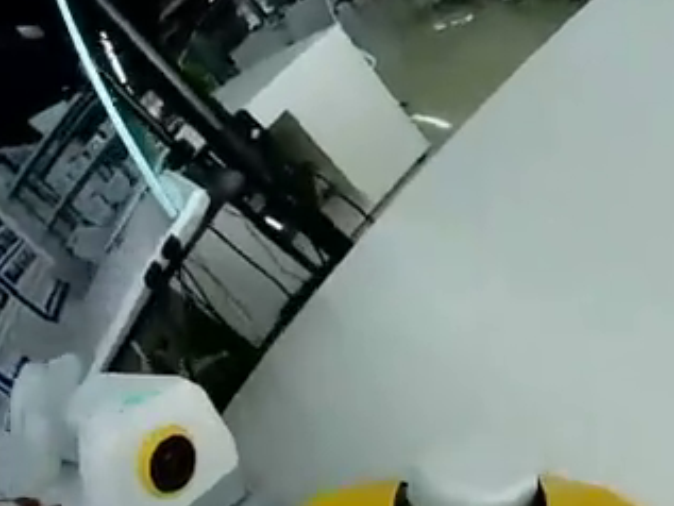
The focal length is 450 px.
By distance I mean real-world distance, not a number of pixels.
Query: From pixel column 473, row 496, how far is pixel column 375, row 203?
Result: ~188.4 cm
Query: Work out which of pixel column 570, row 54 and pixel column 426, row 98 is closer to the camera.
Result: pixel column 570, row 54
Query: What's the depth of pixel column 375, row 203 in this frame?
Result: ~194.6 cm
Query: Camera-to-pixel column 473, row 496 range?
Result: ~8.7 cm
